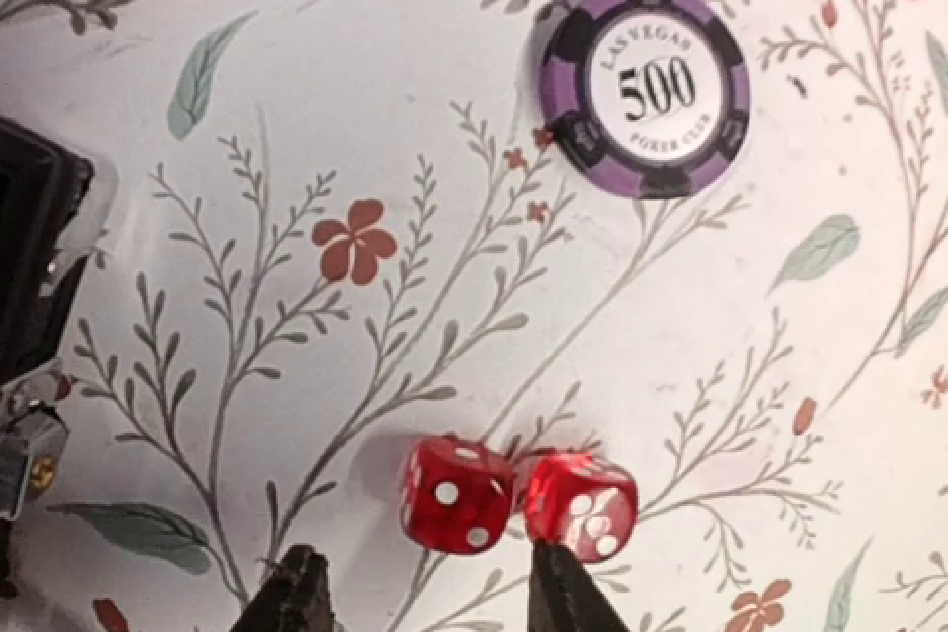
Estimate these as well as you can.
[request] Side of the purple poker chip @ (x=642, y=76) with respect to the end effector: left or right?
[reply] right
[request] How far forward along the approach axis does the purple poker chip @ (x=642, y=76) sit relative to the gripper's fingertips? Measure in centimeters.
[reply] 5.0 centimeters
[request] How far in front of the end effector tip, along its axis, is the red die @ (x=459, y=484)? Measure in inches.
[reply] 0.5 inches
